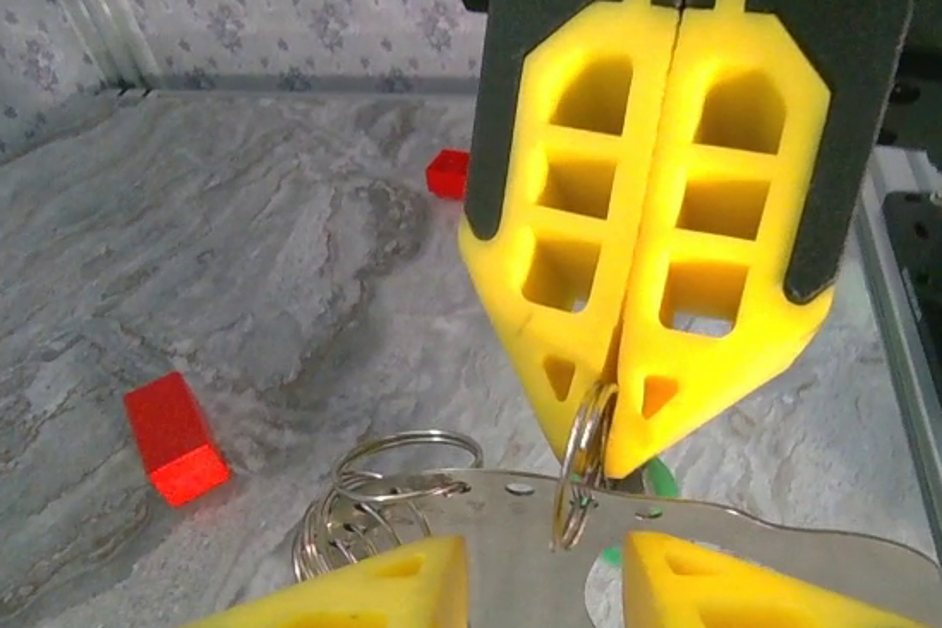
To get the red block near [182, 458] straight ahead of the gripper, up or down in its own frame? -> down
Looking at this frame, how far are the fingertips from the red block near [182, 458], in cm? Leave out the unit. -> 27.6
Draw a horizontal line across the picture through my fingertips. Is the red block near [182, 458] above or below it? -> above
